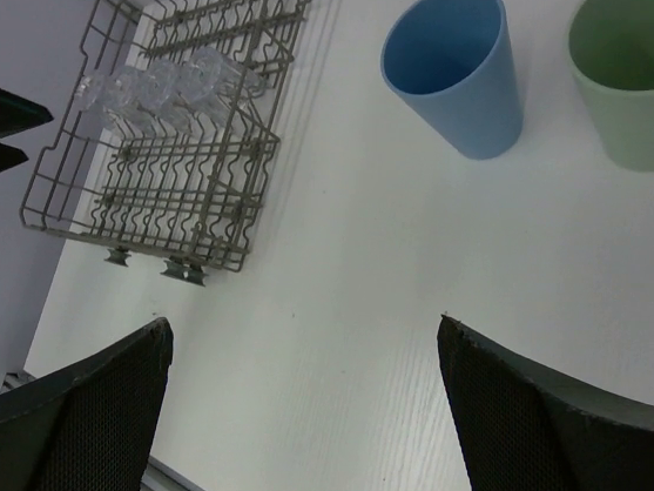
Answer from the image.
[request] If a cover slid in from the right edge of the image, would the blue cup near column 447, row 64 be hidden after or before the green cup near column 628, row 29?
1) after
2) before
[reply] 1
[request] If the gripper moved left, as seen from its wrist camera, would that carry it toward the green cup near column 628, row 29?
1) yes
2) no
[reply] 2
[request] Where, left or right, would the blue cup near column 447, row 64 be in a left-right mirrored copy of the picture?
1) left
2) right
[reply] 1
